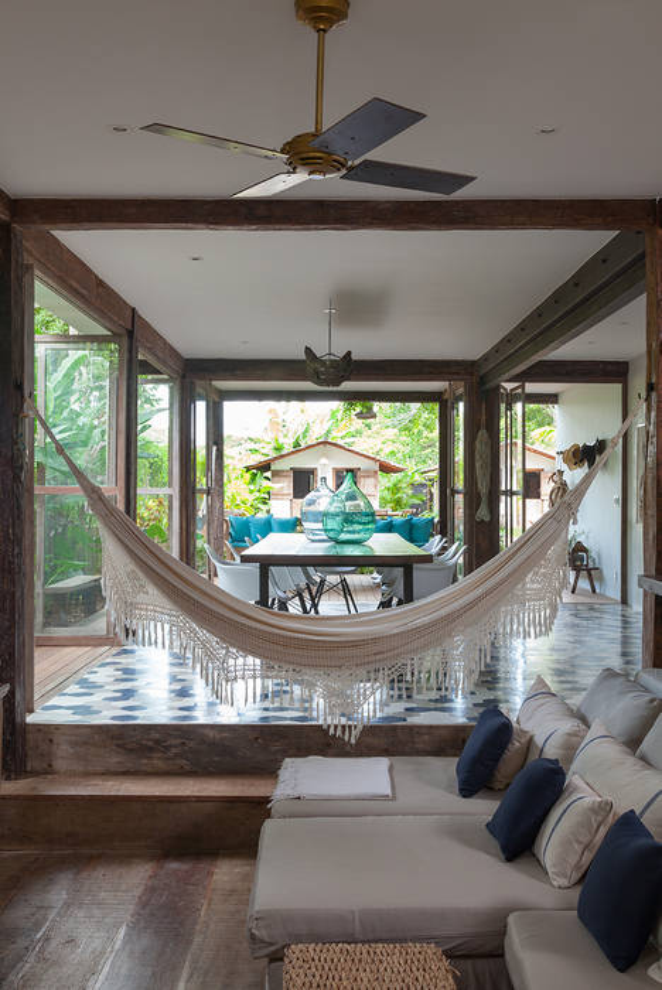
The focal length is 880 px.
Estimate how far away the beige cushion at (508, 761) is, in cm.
271.9
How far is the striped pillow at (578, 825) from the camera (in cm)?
210.5
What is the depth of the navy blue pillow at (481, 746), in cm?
268.9
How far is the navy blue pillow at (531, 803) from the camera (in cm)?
226.8
